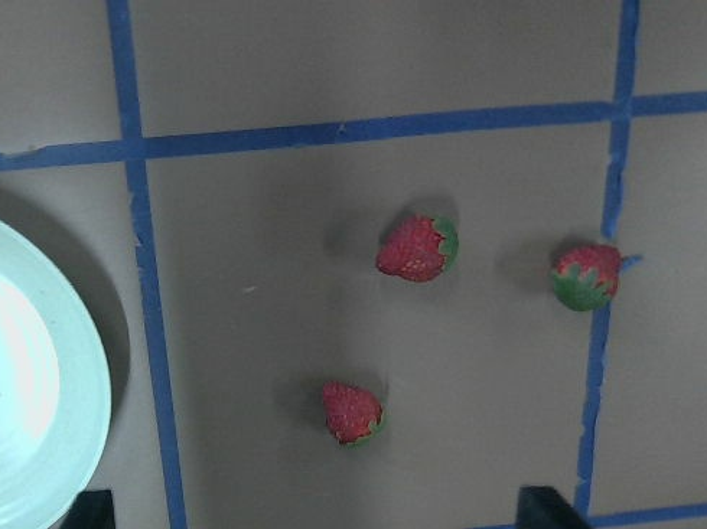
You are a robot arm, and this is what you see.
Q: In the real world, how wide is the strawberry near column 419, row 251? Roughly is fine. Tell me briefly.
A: About 3 cm across.
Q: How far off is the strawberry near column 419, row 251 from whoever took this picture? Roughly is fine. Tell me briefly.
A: Around 31 cm.
